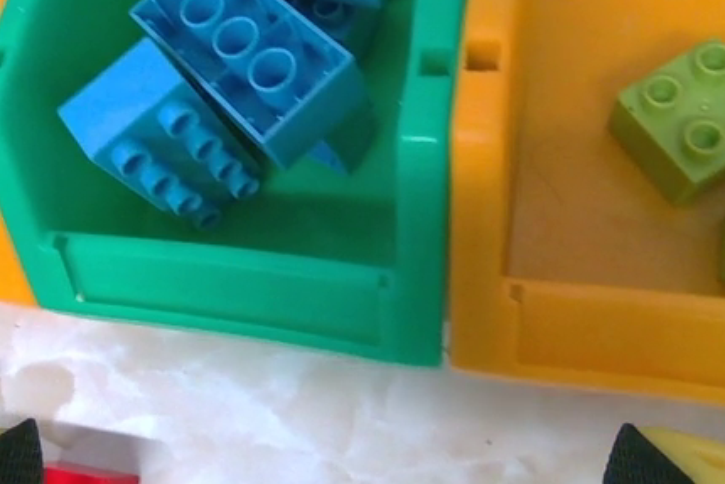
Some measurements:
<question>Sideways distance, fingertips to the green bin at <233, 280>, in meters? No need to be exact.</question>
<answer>Left: 0.02 meters</answer>
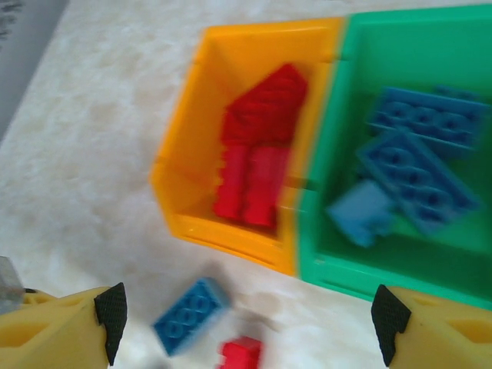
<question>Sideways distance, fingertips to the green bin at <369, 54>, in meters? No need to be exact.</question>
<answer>Right: 0.09 meters</answer>
